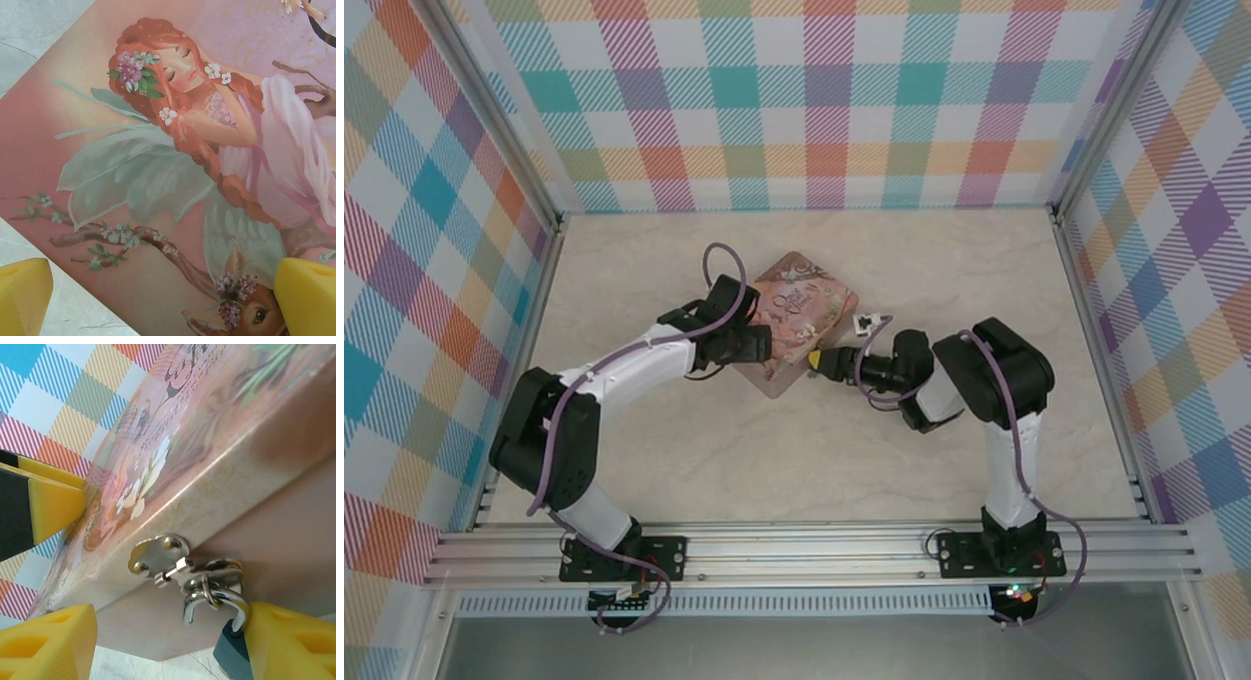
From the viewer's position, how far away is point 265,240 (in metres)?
0.101

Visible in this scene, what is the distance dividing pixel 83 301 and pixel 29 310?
3.75 inches

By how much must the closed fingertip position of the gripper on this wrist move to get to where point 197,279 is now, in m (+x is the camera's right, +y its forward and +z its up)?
(0.012, 0.005, -0.004)

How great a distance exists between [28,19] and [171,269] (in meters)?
0.180

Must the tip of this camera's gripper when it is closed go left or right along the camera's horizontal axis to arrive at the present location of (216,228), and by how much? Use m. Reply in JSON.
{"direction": "right", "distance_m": 0.019}

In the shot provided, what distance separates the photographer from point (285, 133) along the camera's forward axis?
10.9cm

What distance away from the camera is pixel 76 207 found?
99 millimetres

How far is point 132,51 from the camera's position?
0.112 m

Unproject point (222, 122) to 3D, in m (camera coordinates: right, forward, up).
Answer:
(0.021, 0.108, 0.018)

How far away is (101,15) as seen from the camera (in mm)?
114

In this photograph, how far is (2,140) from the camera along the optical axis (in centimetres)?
10.2

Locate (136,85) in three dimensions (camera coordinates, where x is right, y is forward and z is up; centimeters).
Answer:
(-1.3, 10.9, 3.3)

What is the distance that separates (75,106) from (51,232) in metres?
0.048

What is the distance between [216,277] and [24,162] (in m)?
0.082

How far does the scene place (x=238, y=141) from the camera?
10.7cm

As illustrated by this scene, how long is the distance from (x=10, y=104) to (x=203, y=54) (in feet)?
0.261

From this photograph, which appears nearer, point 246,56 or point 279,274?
point 279,274

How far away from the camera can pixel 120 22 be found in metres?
0.114

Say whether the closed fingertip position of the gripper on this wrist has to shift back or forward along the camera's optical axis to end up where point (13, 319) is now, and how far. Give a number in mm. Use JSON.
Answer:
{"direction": "back", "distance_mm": 23}

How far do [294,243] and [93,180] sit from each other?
0.078 metres

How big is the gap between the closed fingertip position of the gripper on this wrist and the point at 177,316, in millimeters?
17

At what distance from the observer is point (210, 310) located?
0.095 meters

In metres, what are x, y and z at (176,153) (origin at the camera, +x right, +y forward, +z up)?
(0.003, 0.105, 0.005)
